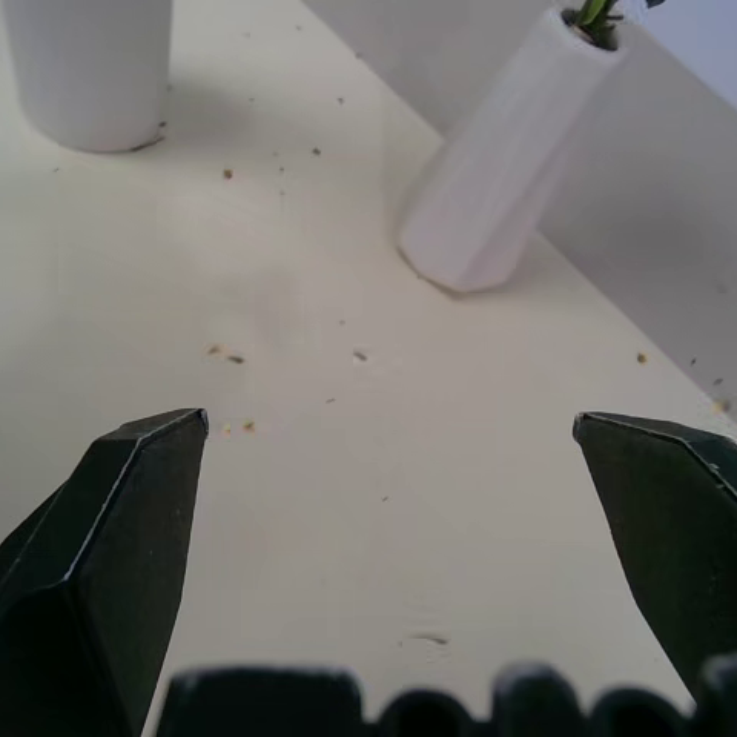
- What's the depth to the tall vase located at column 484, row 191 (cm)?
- 30.7 cm
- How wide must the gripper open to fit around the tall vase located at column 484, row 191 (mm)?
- 56 mm
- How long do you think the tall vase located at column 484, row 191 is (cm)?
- 14.1 cm
